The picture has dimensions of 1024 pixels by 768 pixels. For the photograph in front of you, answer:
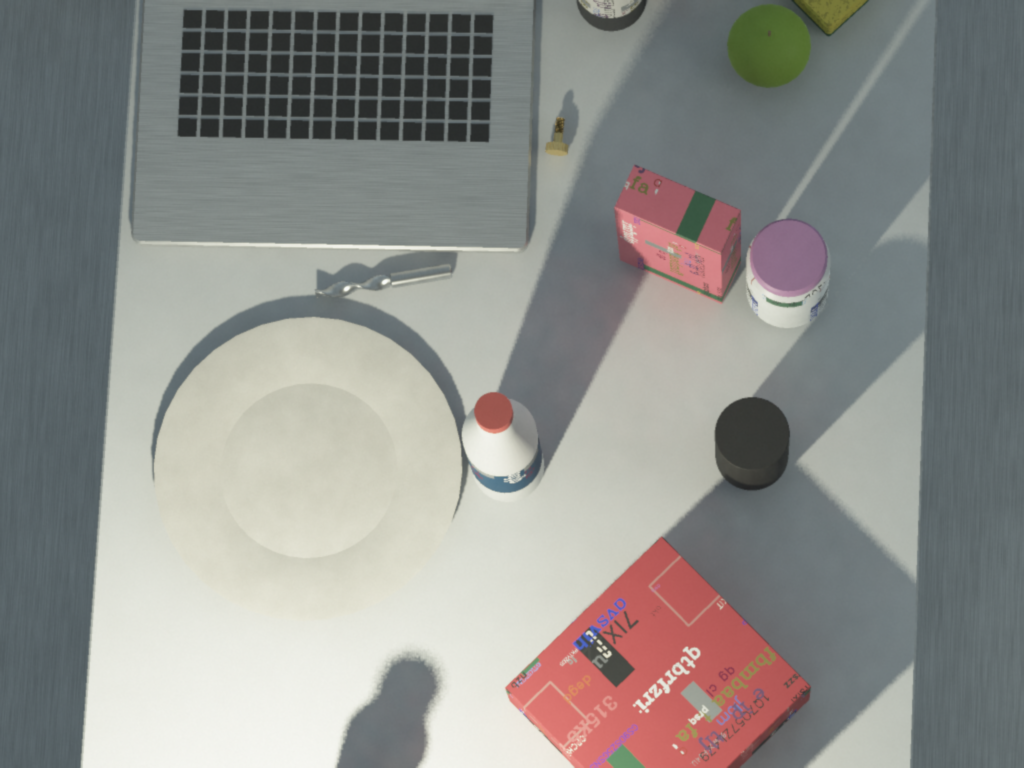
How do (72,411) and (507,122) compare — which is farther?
(72,411)

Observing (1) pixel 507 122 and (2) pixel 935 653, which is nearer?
(1) pixel 507 122

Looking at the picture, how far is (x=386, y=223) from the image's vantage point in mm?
3762

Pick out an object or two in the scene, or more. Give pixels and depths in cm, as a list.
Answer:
- bottle (503, 448): 355.7 cm
- box (658, 676): 360.4 cm

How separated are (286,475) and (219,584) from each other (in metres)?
0.108

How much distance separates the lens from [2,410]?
15.430ft

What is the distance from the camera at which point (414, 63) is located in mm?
3788

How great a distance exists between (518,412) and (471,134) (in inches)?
12.32

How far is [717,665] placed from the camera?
11.821ft

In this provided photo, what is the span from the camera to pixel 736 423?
3.633 metres

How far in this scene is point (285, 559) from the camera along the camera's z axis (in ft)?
12.185

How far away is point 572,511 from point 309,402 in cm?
23.8

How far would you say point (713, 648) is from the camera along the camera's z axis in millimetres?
3606

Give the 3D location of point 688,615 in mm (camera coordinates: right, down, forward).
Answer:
(142, 186, 3613)

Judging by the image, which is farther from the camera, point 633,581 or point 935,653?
point 935,653

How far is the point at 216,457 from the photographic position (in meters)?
3.735

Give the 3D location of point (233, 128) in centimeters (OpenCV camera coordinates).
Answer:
(-23.5, -21.5, 378.4)

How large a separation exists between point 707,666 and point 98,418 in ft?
4.121
